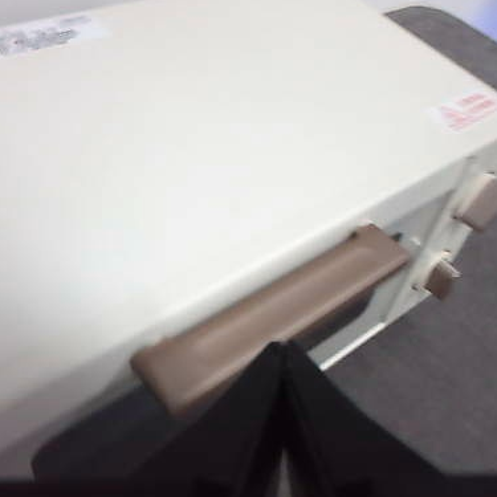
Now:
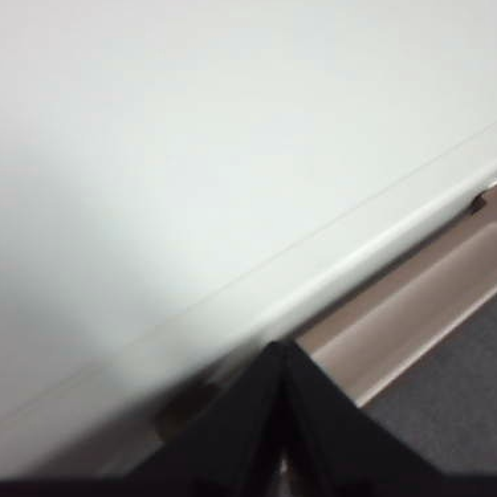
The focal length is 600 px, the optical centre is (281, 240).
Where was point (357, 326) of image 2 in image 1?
[261, 308]
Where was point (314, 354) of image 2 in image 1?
[232, 323]
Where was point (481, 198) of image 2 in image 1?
[356, 233]
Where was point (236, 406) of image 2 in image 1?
on the gripper
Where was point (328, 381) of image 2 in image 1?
on the gripper
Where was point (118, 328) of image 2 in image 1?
[110, 298]
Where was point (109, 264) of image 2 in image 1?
[105, 262]
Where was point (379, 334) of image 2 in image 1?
[275, 313]
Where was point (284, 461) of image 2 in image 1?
on the gripper
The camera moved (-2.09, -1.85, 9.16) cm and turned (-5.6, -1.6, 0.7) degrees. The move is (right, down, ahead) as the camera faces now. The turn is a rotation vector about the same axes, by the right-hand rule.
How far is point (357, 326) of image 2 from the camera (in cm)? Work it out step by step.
In image 1: (261, 308)
Lens distortion: small
Corrected for the turn = (261, 308) rotated by (5.6, 1.6, -0.7) degrees = (278, 249)
Parallax in x = 278 - 357 = -79 px
Pixels from centre = 278 - 281 = -3 px
Depth = (focal length × move right - pixels from centre × move ahead) / parallax = (600 × (-2.09) - (-3) × 9.16) / (-79) = (-1254 - (-27.48)) / (-79) = -1226.52 / (-79) = 15.5 cm
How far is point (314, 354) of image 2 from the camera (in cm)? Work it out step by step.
In image 1: (232, 323)
Lens distortion: small
Corrected for the turn = (232, 323) rotated by (5.6, 1.6, -0.7) degrees = (250, 264)
Parallax in y = 264 - 354 = -90 px
Pixels from centre = 264 - 240 = 24 px
Depth = (focal length × move down - pixels from centre × move ahead) / parallax = (600 × (-1.85) - 24 × 9.16) / (-90) = (-1110 - 219.84) / (-90) = -1329.84 / (-90) = 14.8 cm
